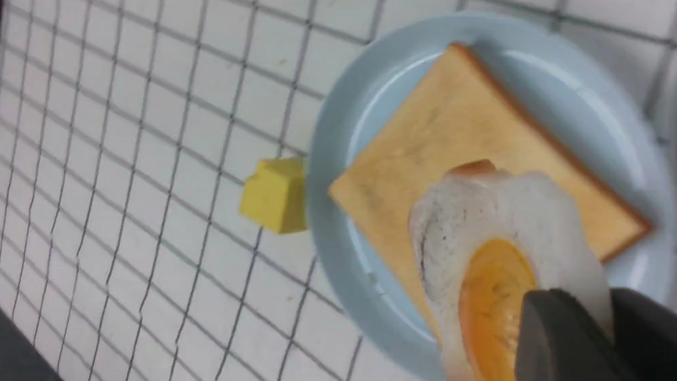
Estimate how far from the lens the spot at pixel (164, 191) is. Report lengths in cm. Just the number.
46.5

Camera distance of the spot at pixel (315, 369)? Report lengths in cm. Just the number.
37.9

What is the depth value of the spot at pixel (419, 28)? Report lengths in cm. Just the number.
30.6

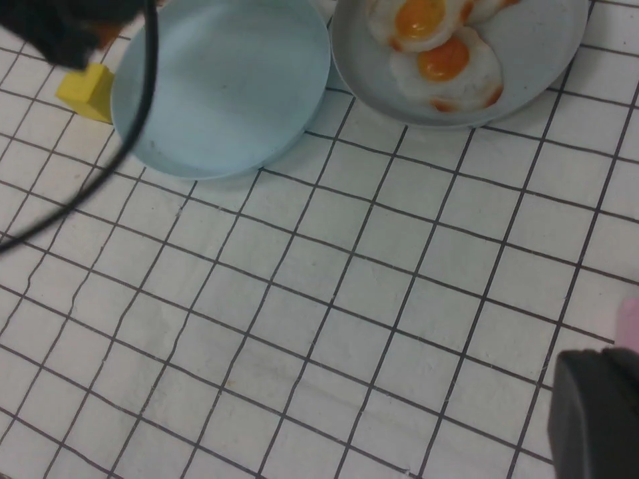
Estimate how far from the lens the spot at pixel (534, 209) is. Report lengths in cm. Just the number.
39.8

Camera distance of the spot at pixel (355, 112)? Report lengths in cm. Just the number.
46.5

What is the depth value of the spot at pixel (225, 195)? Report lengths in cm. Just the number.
47.2

